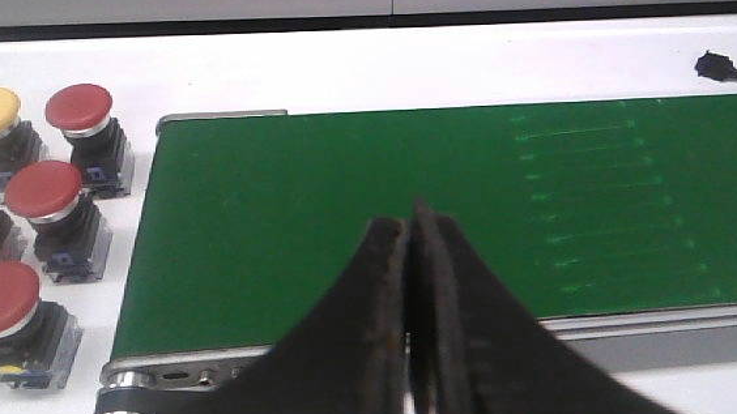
Input: Tell me which way, left or right, the TCP should go for the red button at pixel (77,107). Format: JSON
Output: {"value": "left"}
Input: can u tell if the yellow button at pixel (5,103) is left or right of gripper
Format: JSON
Output: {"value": "left"}
